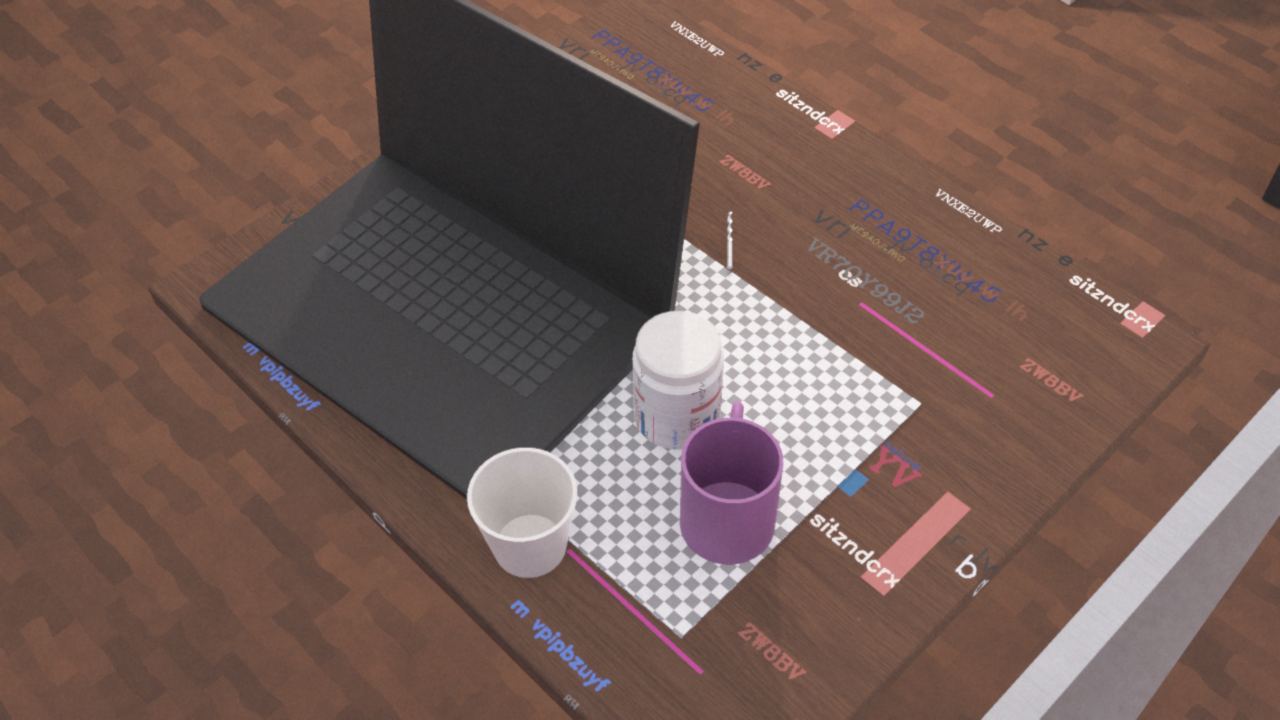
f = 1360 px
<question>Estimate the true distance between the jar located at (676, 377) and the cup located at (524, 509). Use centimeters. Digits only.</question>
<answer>16.4</answer>
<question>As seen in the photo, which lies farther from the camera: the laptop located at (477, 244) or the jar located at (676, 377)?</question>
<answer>laptop</answer>
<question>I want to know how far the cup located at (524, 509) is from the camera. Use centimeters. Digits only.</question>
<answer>108.3</answer>
